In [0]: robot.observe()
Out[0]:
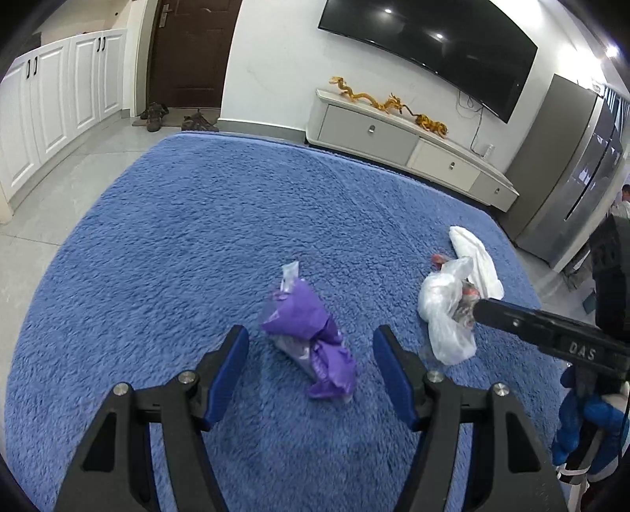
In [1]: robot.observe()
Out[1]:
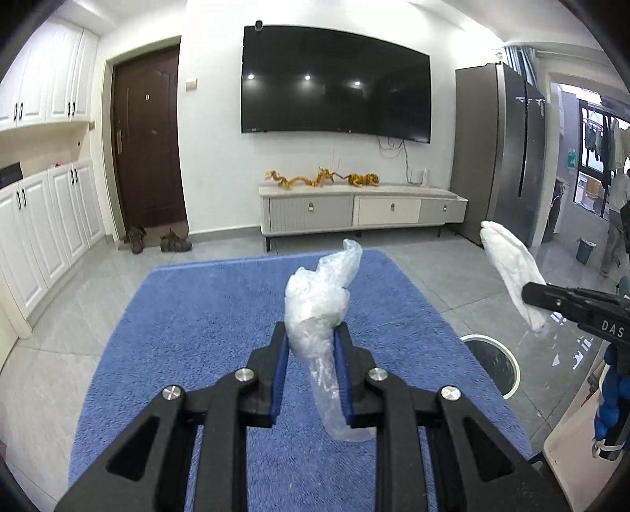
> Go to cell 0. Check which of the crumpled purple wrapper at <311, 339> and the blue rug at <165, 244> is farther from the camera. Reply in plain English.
The blue rug lies farther out.
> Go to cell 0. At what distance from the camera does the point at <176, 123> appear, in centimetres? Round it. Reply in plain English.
It's roughly 141 cm from the lens.
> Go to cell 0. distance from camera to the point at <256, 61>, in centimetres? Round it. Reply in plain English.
Roughly 106 cm.
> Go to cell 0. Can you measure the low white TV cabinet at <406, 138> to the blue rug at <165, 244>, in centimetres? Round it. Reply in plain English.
My estimate is 147 cm.
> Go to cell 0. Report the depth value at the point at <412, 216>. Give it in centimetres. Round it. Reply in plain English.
Roughly 29 cm from the viewpoint.
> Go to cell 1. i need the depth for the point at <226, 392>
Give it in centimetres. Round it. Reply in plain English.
Maybe 7 cm.
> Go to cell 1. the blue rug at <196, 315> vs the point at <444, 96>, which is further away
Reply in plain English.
The point at <444, 96> is farther.
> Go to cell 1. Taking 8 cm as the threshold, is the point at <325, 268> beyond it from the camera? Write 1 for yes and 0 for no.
1
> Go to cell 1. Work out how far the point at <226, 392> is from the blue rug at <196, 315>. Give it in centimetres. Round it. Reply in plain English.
The distance is about 38 cm.
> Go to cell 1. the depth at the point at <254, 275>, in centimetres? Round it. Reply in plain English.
It's 52 cm away.
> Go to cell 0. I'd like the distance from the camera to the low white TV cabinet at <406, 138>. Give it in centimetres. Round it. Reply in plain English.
About 123 cm from the camera.
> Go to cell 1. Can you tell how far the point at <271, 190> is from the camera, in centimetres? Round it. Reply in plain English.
Looks like 158 cm.
